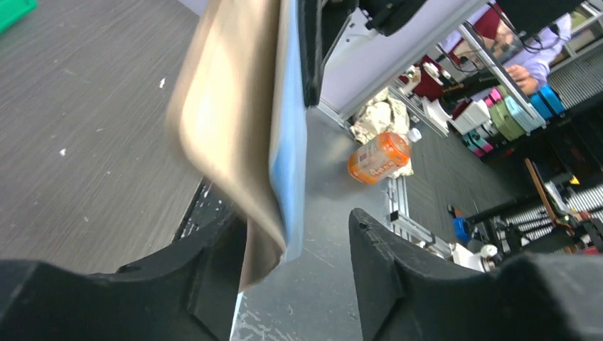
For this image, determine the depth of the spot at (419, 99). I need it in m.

That's 1.440 m.

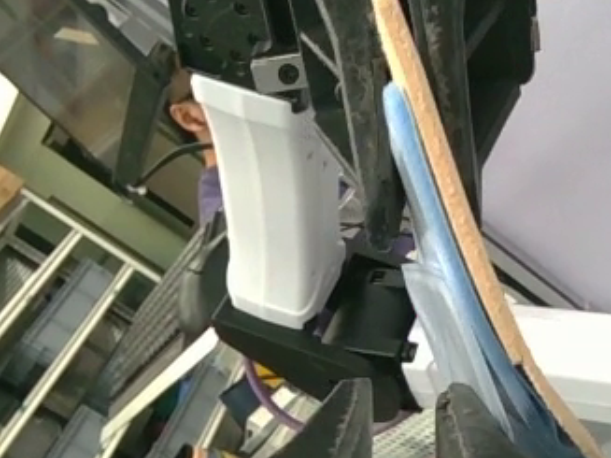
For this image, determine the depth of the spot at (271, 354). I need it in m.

That's 0.491 m.

